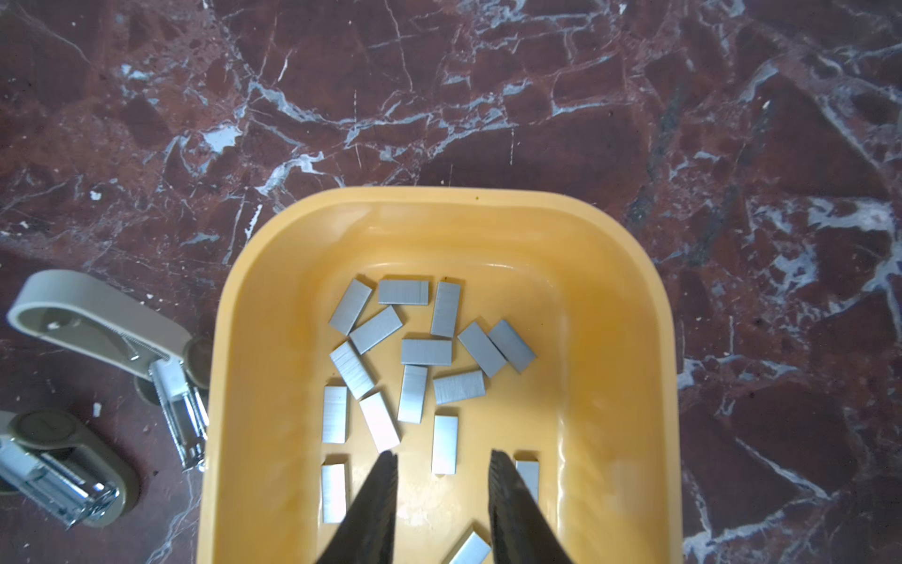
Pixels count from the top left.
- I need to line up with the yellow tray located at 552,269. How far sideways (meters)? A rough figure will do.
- Right 0.06 m
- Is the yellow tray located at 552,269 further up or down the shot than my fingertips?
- Up
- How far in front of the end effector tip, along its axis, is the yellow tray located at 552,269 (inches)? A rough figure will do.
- 4 in
